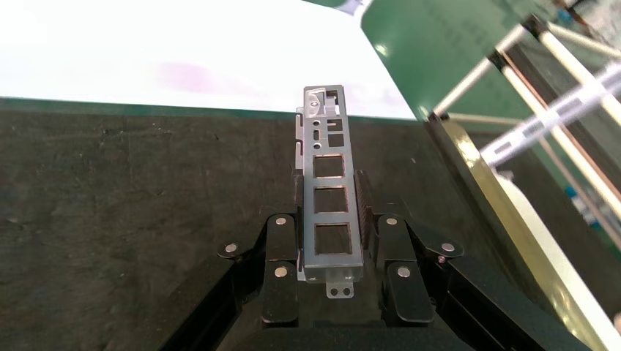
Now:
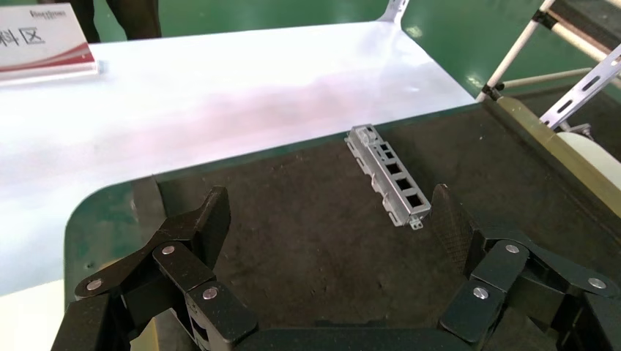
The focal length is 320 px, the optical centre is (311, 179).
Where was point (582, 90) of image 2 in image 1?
[523, 134]
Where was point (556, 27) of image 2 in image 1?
[507, 71]
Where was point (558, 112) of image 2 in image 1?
[495, 152]
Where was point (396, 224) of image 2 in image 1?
hidden
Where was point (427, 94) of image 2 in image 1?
[370, 101]
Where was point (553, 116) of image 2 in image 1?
[490, 156]
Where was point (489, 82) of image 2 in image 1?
[436, 111]
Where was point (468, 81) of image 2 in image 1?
[417, 107]
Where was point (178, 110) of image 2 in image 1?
[23, 26]
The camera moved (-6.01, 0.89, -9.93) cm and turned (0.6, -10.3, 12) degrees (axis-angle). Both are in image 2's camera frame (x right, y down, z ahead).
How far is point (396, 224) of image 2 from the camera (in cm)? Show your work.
In image 1: hidden, so can't triangulate
Depth ≈ 31.9 cm
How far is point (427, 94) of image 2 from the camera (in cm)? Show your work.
In image 1: (370, 101)
Lens distortion: small
Corrected for the turn = (370, 101) rotated by (-0.6, 10.3, -12) degrees = (413, 84)
Disparity in x = 413 - 427 = -14 px
Pixels from centre = 413 - 311 = 102 px
Depth = (focal length * move right - pixels from centre * move ahead) / disparity = (320 * (-6.01) - 102 * (-9.93)) / (-14) = (-1923.2 - (-1012.86)) / (-14) = -910.34 / (-14) = 65.0 cm
